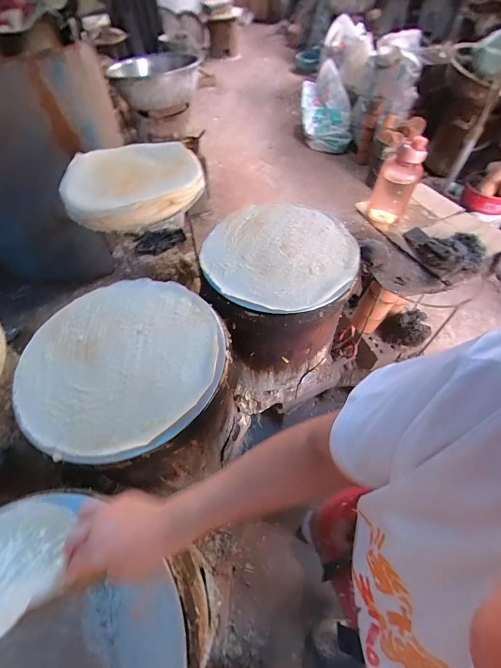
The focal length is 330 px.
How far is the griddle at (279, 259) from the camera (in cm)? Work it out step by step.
Edges: (198, 259), (359, 259)
Physical size ≈ 38.2 cm
Size in the image = 359 − 198 = 161 px
Distance = focal length × physical size / size in the image = 330 × 38.2 / 161 = 78.3 cm
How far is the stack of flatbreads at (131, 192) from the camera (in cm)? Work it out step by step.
Edges: (60, 199), (205, 177)
Physical size ≈ 40.7 cm
Size in the image = √((205 − 60)² + (199 − 177)²) = 147 px
Distance = focal length × physical size / size in the image = 330 × 40.7 / 147 = 91.4 cm
